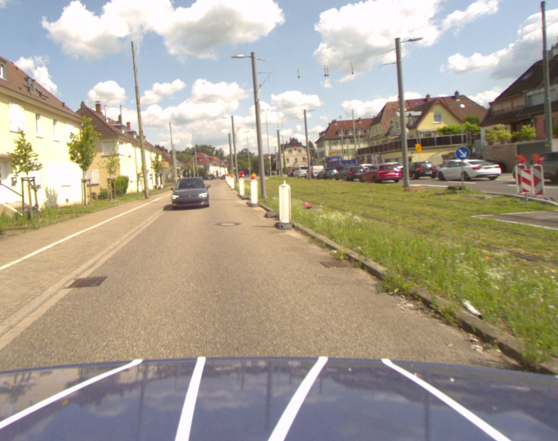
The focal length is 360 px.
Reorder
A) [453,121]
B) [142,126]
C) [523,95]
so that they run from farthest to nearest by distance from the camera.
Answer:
[453,121] > [523,95] > [142,126]

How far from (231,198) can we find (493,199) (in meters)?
13.6

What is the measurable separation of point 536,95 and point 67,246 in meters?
44.2

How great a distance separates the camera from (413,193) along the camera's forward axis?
20328 mm

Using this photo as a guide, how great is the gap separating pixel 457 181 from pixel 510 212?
15051 mm

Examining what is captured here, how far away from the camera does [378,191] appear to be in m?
22.9

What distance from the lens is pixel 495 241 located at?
29.0 feet

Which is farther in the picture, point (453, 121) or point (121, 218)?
point (453, 121)

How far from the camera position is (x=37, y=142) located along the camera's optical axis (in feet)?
58.0

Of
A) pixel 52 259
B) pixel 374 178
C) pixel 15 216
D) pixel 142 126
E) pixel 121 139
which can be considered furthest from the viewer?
pixel 121 139

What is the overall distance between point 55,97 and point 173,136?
1702 inches

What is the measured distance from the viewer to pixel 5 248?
8.25 m

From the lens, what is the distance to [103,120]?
114 ft

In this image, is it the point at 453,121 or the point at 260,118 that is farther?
the point at 453,121

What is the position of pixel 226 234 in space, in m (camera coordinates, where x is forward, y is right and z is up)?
(9.78, -1.51, -0.37)

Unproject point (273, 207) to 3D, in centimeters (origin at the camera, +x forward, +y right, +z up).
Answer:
(1536, -43, 56)

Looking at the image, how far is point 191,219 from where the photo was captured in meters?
13.4

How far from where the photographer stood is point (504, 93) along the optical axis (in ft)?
148

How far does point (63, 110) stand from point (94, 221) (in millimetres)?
13459

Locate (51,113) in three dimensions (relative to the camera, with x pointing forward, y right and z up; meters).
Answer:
(19.40, -14.17, 6.57)

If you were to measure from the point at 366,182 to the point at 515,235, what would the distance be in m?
21.2

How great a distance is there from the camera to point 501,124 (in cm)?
3591
